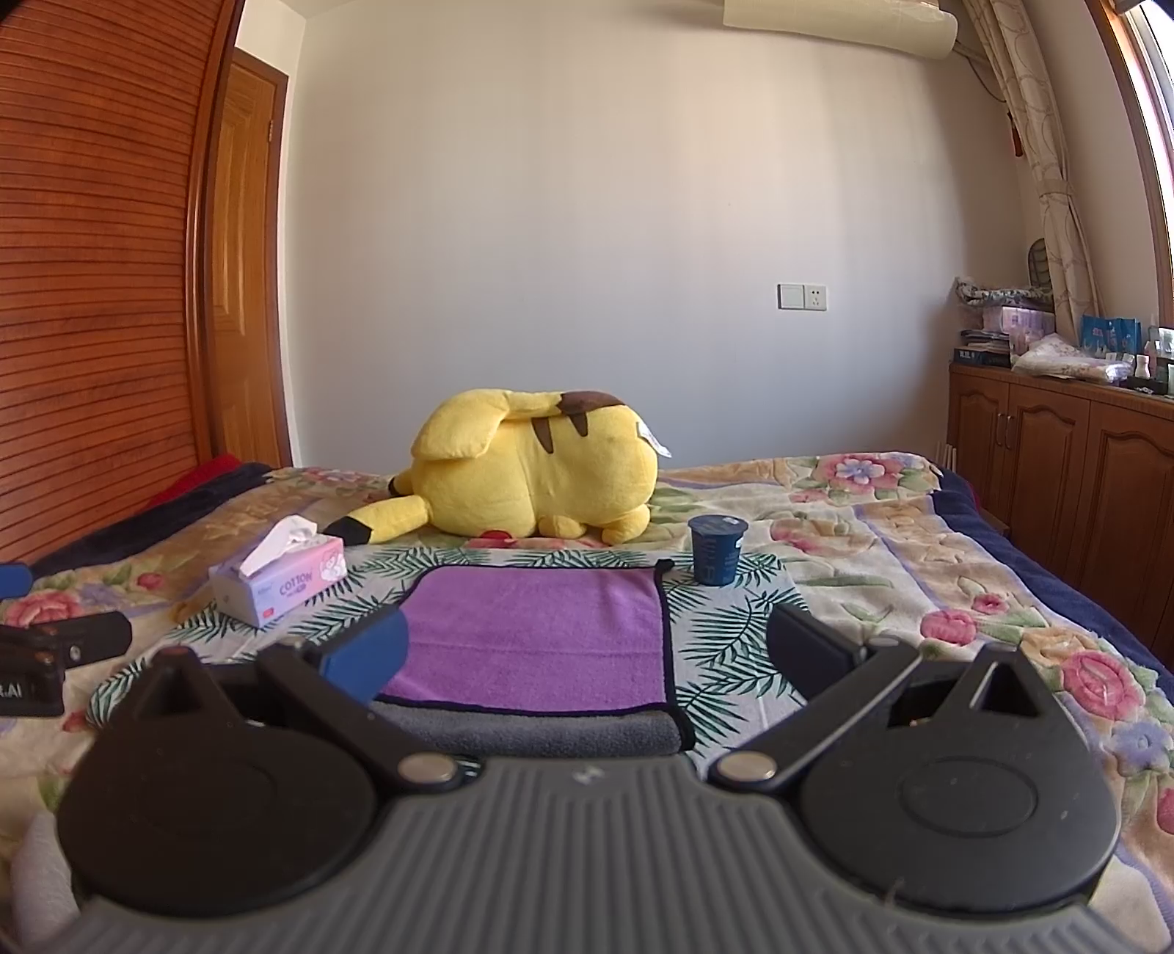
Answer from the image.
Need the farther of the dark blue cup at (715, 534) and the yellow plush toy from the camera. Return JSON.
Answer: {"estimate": "yellow plush toy"}
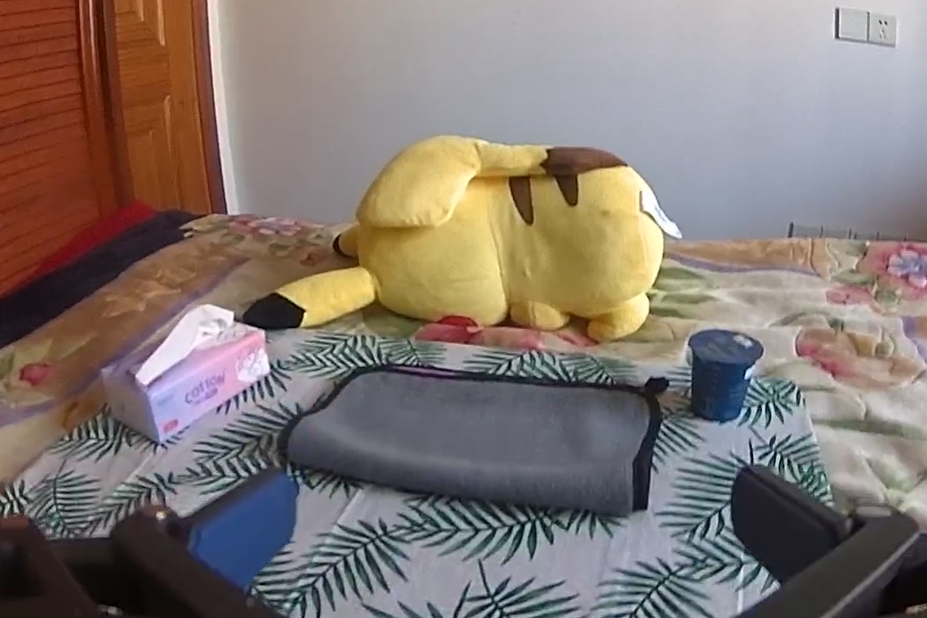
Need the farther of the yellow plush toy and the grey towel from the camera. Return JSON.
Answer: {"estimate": "yellow plush toy"}
